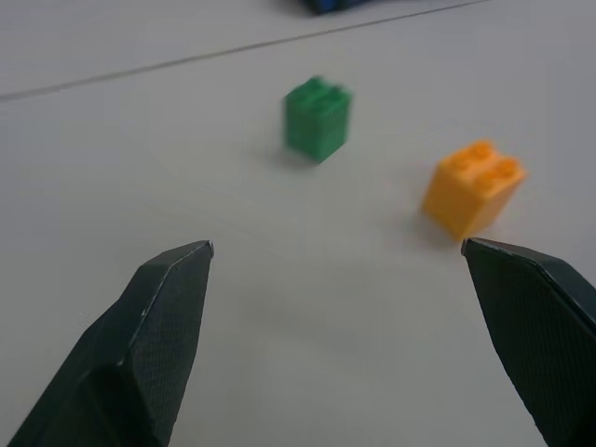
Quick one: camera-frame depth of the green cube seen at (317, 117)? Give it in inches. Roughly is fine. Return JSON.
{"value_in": 8}

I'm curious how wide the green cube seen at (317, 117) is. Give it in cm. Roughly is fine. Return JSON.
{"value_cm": 4}

